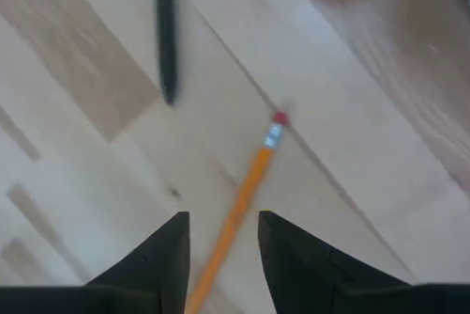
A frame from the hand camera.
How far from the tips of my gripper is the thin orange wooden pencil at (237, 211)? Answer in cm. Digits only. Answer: 7.2
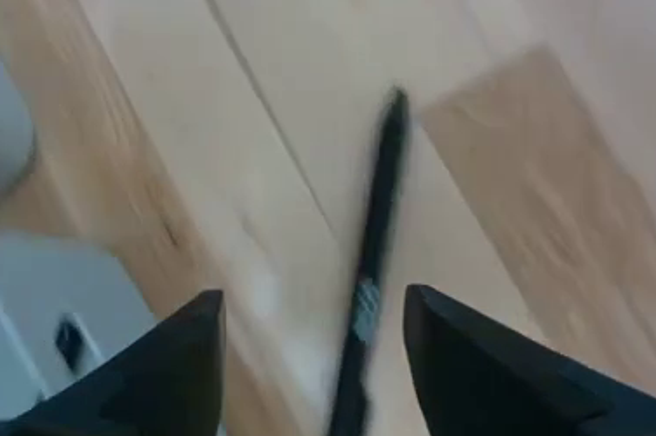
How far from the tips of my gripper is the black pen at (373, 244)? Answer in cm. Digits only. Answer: 8.3
